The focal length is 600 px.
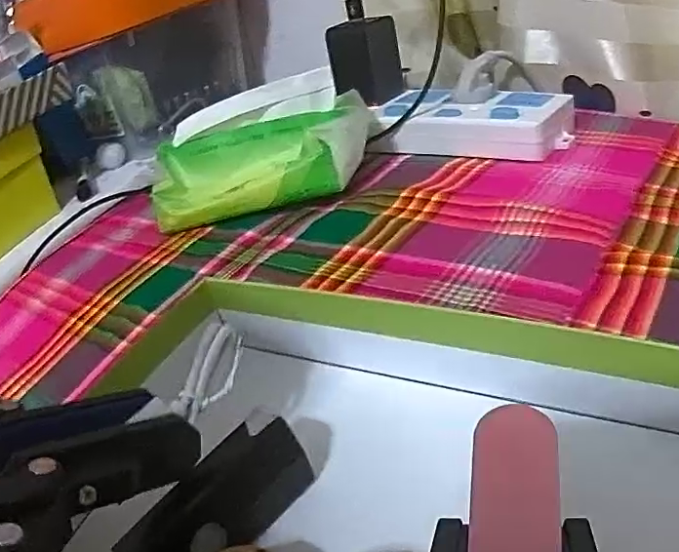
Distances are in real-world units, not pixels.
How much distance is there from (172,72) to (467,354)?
1.737ft

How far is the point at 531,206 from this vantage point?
0.310 meters

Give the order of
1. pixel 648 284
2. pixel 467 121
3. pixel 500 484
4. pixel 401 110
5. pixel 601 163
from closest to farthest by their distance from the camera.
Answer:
1. pixel 500 484
2. pixel 648 284
3. pixel 601 163
4. pixel 467 121
5. pixel 401 110

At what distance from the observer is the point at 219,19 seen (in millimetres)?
620

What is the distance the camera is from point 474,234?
29.6 centimetres

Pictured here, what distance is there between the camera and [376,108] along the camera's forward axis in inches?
17.10

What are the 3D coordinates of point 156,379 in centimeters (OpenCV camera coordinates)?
(-7.3, 3.7, 22.8)

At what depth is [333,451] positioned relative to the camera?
0.195m

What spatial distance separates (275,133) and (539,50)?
0.722ft

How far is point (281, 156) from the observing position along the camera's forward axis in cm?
36.2

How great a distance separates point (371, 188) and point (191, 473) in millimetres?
242

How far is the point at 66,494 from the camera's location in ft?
0.401

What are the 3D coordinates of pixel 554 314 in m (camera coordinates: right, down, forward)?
(0.086, 0.015, 0.229)

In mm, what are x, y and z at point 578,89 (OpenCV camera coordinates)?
(178, -154, 434)

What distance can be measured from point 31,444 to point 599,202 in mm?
286

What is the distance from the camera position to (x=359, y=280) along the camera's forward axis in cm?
28.4

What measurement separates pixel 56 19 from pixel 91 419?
54.9 cm

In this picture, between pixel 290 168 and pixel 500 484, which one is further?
pixel 290 168

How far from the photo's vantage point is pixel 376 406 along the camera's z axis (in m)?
0.207

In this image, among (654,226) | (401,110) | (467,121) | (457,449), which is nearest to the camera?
(457,449)

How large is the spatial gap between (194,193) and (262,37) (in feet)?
1.219

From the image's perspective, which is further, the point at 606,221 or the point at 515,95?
the point at 515,95

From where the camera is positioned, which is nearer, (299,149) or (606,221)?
(606,221)
